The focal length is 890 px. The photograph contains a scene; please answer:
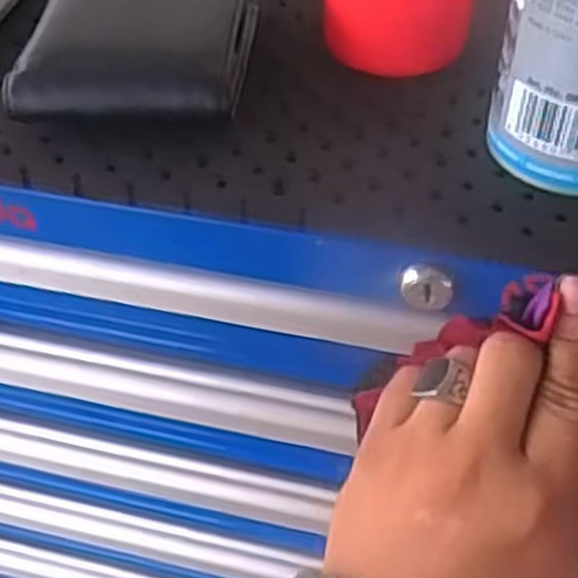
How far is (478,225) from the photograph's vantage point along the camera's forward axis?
32.2 centimetres

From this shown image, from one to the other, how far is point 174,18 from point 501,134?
13.6 centimetres

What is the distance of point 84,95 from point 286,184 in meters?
0.087

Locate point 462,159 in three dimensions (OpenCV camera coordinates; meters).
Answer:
(0.067, -0.050, 0.347)

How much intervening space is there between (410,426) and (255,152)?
119 millimetres

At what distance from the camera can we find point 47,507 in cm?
63.6

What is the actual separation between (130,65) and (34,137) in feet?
0.161

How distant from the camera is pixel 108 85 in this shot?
1.123 feet

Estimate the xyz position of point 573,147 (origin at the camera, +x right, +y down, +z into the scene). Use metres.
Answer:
(0.100, -0.050, 0.319)

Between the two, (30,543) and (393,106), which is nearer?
(393,106)

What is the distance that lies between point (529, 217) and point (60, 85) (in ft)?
0.605

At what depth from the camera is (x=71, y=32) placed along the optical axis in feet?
1.164

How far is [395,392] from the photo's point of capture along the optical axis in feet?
1.143

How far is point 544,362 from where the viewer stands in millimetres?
322

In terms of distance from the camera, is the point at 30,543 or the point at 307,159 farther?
the point at 30,543

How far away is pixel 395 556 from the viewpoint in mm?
322

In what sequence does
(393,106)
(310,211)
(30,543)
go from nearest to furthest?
(310,211), (393,106), (30,543)

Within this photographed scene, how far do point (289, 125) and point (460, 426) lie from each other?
0.134 meters

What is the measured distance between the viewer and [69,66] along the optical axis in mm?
347

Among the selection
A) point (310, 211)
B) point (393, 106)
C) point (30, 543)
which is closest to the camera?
point (310, 211)

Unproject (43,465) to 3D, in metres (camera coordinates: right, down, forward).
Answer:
(-0.170, 0.122, 0.615)

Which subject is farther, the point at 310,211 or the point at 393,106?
the point at 393,106

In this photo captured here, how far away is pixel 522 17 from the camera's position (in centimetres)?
30.6
